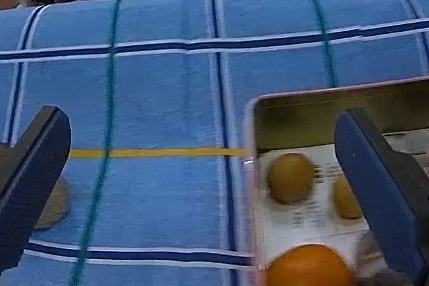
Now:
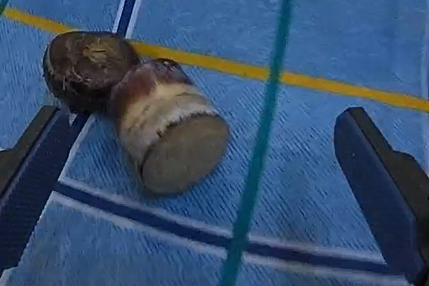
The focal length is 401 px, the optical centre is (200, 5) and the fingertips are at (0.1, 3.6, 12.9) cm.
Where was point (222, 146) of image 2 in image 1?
[70, 200]
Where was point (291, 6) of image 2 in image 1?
[113, 106]
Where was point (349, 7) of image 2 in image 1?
[154, 98]
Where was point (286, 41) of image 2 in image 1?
[112, 130]
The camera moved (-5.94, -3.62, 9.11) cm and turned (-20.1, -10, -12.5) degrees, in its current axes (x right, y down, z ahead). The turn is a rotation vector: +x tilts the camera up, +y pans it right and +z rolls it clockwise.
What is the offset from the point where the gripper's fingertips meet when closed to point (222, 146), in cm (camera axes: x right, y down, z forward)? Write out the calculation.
Same point in image 1: (70, 200)
Lens distortion: too large to triangulate
Estimated depth ≈ 13.5 cm
Right of the camera ≈ 0.8 cm
Down from the camera ≈ 5.0 cm
From the fingertips = (right, down, depth) - fingertips = (0.8, 5.0, 13.5) - (0.1, 3.6, 12.9) = (0.7, 1.4, 0.6) cm
Between the fingers? maybe
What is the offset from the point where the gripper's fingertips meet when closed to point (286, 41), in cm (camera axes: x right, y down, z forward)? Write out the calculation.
Same point in image 1: (112, 130)
Lens distortion: too large to triangulate
Estimated depth ≈ 18.4 cm
Right of the camera = (x - centre x) · depth / focal length = (286 - 200) · 18.4 / 401 = 3.9 cm
Down from the camera = (y - centre y) · depth / focal length = (41 - 5) · 18.4 / 401 = 1.7 cm
From the fingertips = (right, down, depth) - fingertips = (3.9, 1.7, 18.4) - (0.1, 3.6, 12.9) = (3.8, -1.9, 5.5) cm
Between the fingers? no
